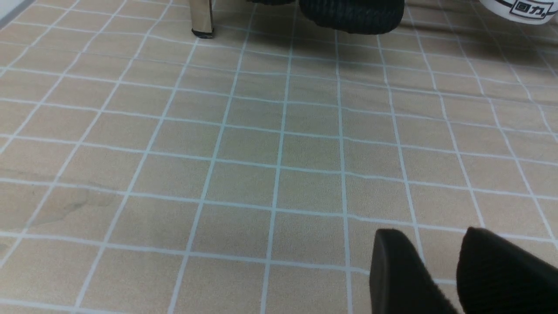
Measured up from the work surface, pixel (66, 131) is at 0 mm.
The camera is 208 mm above the work surface.
